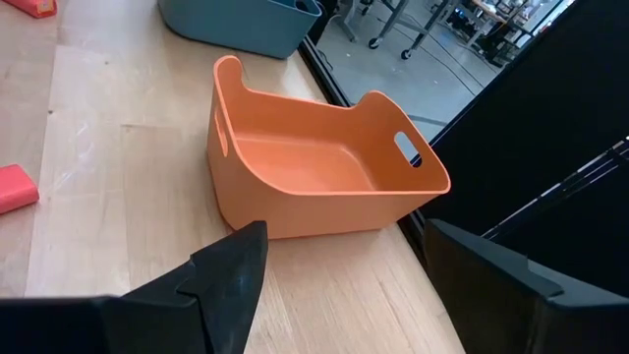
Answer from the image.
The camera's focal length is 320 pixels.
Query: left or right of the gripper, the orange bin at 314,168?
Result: left
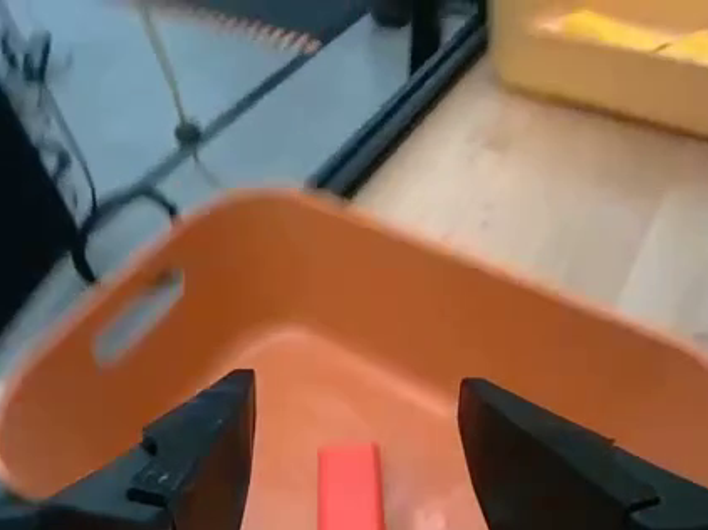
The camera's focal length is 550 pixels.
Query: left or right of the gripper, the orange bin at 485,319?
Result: right
